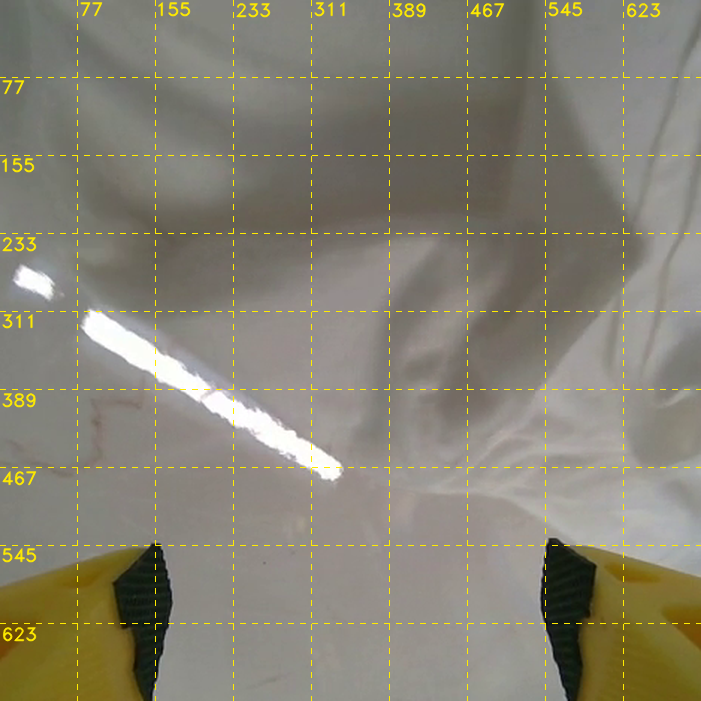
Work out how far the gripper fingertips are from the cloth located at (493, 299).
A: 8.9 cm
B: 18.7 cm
A
